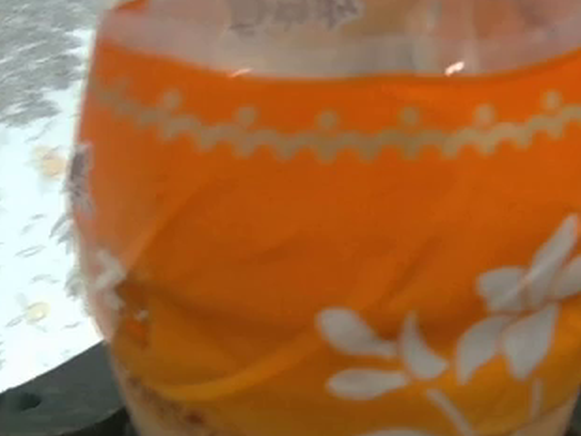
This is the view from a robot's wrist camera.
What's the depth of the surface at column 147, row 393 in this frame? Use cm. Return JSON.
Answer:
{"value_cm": 7.4}
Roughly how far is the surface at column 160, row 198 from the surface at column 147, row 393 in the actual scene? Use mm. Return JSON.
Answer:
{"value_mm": 21}
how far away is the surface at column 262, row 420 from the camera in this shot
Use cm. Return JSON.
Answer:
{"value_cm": 7.0}
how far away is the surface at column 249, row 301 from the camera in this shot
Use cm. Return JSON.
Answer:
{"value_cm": 6.5}
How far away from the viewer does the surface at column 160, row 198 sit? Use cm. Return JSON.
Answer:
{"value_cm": 6.6}
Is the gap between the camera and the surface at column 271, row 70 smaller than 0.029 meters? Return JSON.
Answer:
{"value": false}
